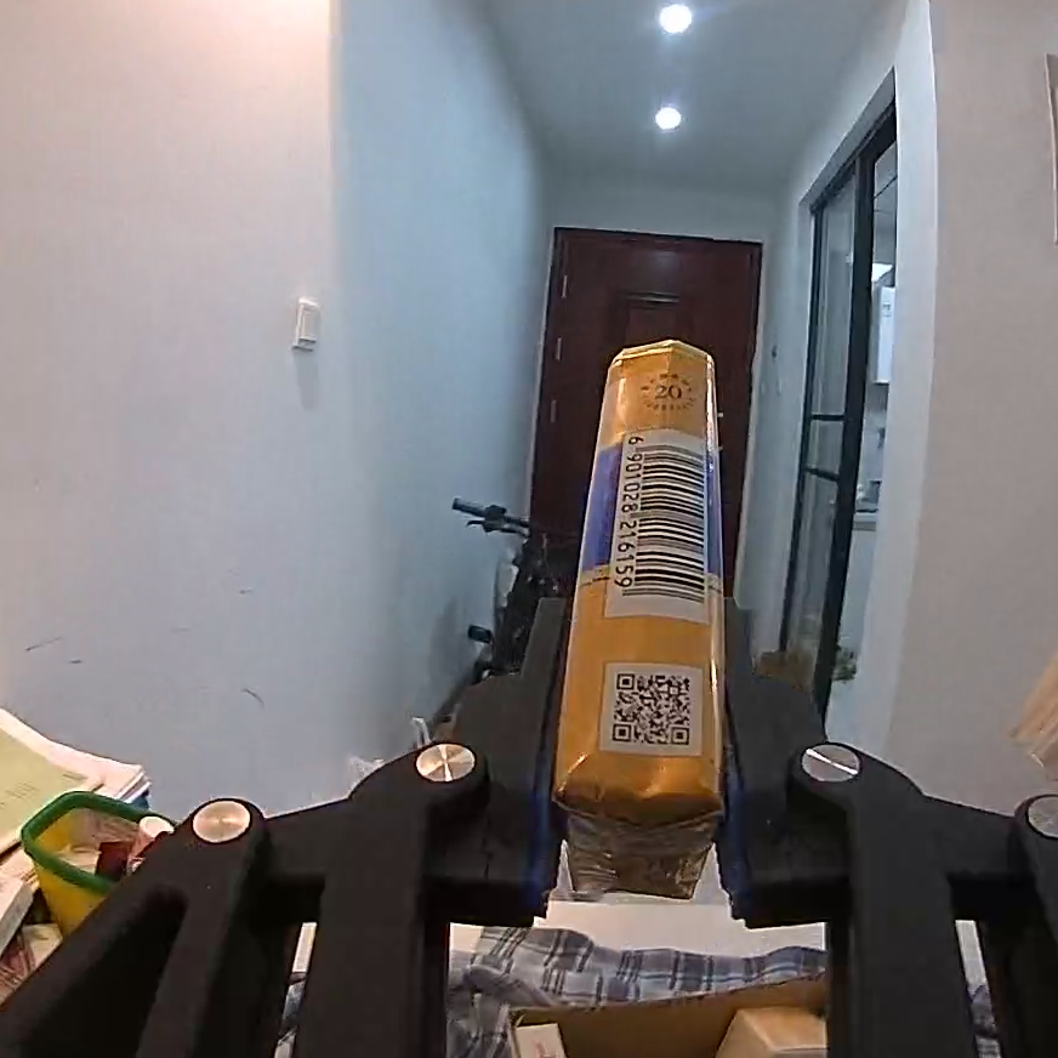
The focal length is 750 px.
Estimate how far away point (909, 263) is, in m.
1.71
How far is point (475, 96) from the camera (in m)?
2.25
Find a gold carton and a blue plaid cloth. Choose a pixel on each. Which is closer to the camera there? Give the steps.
Gold carton: pixel (638, 749), depth ≈ 7.8 cm
Blue plaid cloth: pixel (517, 967), depth ≈ 45.3 cm
Compare the depths: 7.8 < 45.3
Answer: gold carton
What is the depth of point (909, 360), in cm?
167.4
